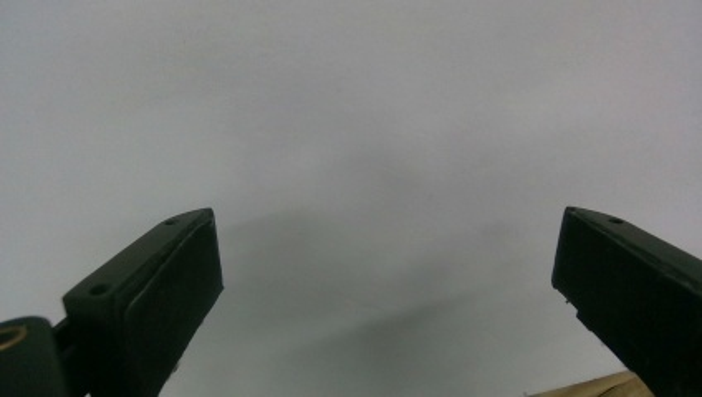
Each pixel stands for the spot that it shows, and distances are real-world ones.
How much distance lies between the point at (199, 86) and the point at (336, 348), point to point? Reply in plain English. The distance of the point at (199, 86) from the point at (336, 348) is about 118 millimeters.
How much distance lies between the point at (644, 242) and the point at (441, 71), point to point? Reply in plain English. The distance of the point at (644, 242) from the point at (441, 71) is about 94 millimeters.
How much distance lies between the point at (620, 43) and the point at (370, 298), point to point? Reply in plain English. The distance of the point at (620, 43) from the point at (370, 298) is about 147 millimeters.
Work out how far the point at (336, 348) is from the camera's viewpoint. Reply in plain English. Along the camera's viewing axis, the point at (336, 348) is 152 millimeters out.
Which sits further from the lens, the point at (644, 242) or the point at (441, 71)? Reply in plain English. Of the point at (441, 71) and the point at (644, 242), the one farther from the camera is the point at (441, 71).
What's the range from the camera to the point at (370, 298)? Reply in plain English. By my estimate, the point at (370, 298) is 151 millimeters from the camera.
Estimate how far from the lens the point at (199, 86) is. Reply in plain English. The point at (199, 86) has a depth from the camera of 134 millimeters.
